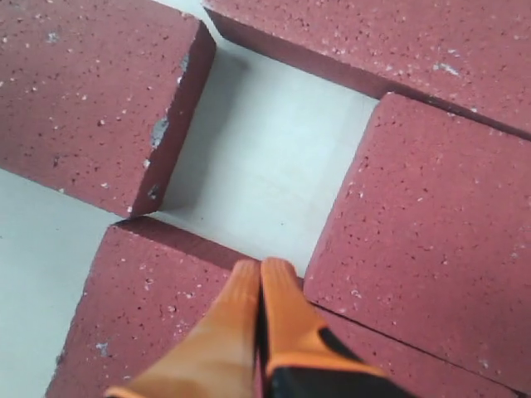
**Question:** What is the fingertip distance to the brick at pixel (x=421, y=259)? Roughly is fine.
**Answer:** 12 centimeters

**Question:** Please find the distance between the propped dark-red paver at pixel (x=158, y=275) and the gripper's fingertips. Roughly is fine.
**Answer:** 13 centimeters

